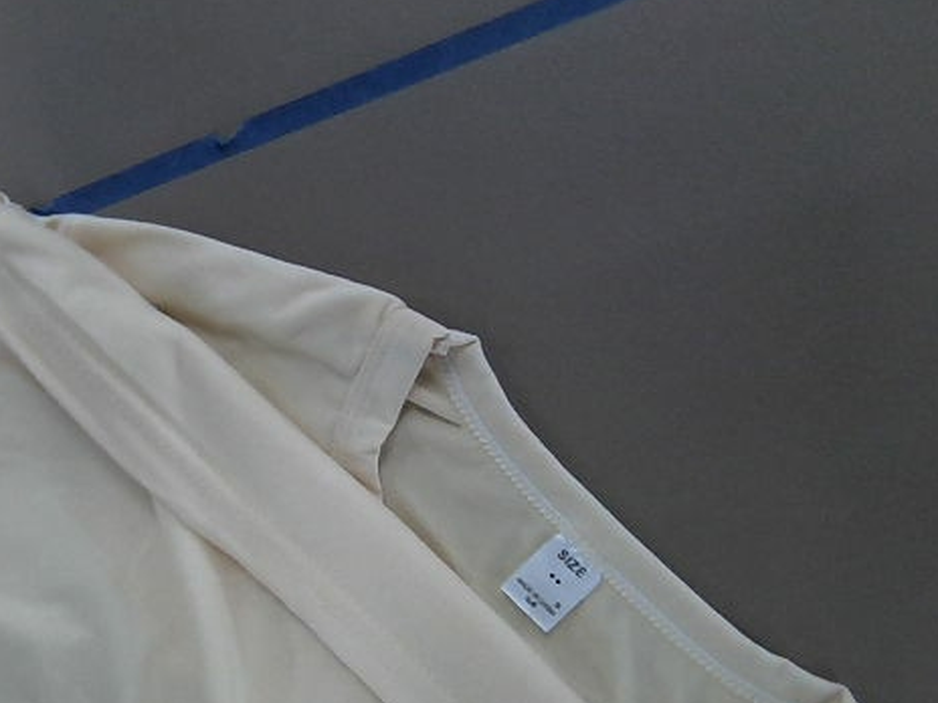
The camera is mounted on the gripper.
**Does the label located at column 556, row 578 surpass 4.4 cm in width? Answer yes or no.**
No.

